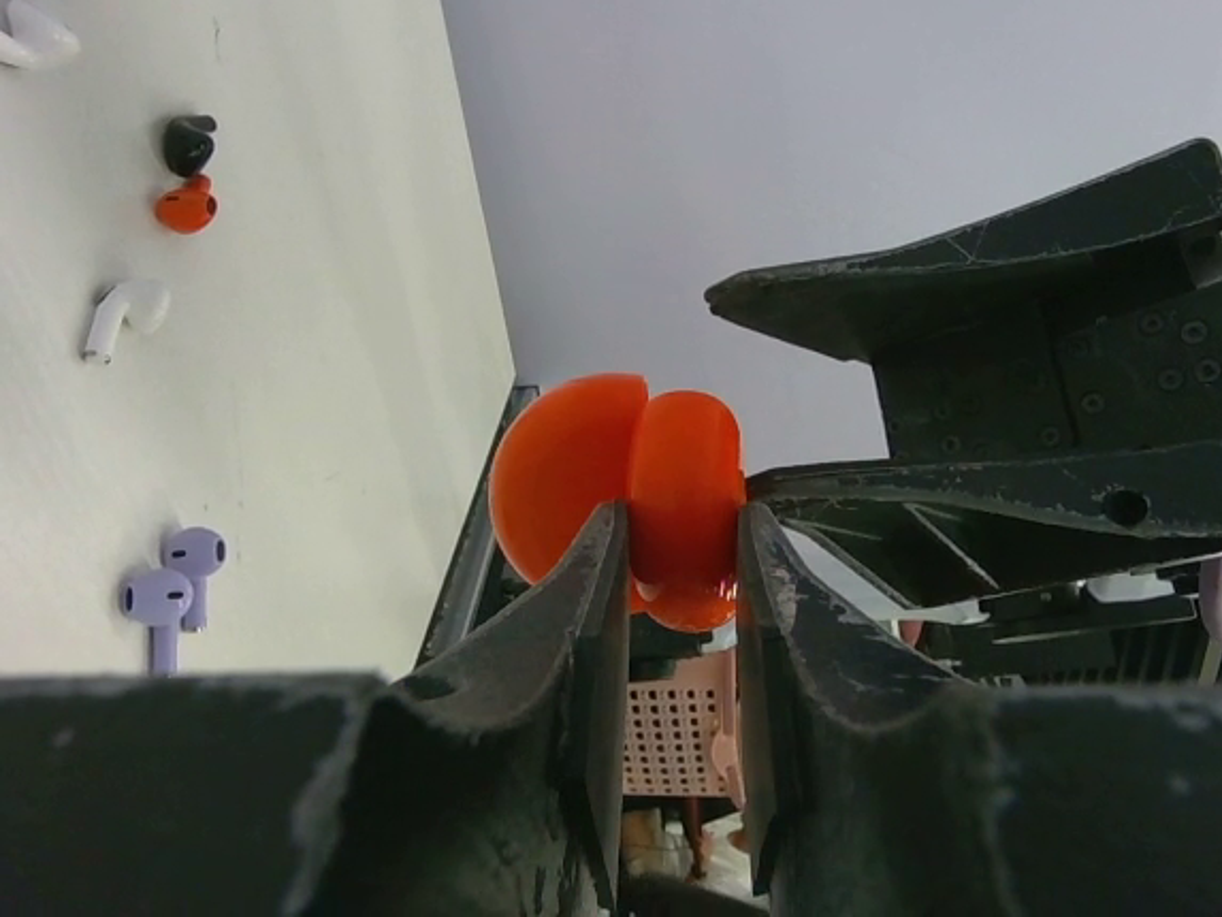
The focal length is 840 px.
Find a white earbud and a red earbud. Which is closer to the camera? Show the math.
White earbud: at (120, 316), depth ~ 22.8 cm
Red earbud: at (186, 205), depth ~ 26.0 cm
Comparison: 22.8 < 26.0
Closer: white earbud
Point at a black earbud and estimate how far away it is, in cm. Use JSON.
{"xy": [190, 143], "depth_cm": 26.5}
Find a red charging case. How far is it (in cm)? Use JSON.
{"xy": [566, 470], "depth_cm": 15.4}
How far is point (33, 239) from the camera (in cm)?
20.6
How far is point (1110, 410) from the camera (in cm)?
19.9
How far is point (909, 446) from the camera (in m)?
0.233
